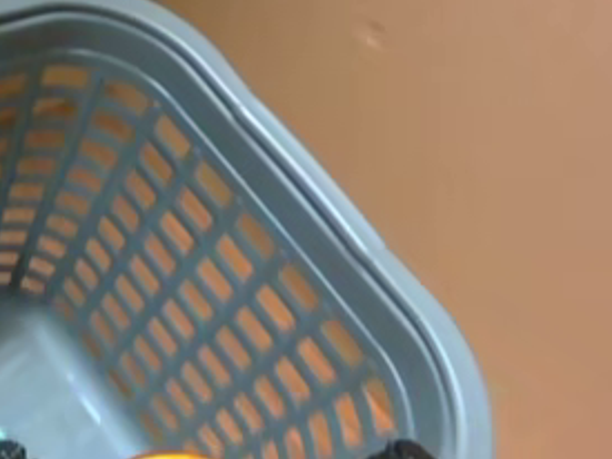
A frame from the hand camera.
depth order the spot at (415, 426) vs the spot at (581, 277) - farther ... The spot at (581, 277).
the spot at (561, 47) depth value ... 46 cm.
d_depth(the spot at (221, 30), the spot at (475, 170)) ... 8 cm.
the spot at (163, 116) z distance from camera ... 38 cm.
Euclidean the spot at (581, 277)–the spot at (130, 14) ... 34 cm.
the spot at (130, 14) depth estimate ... 36 cm.
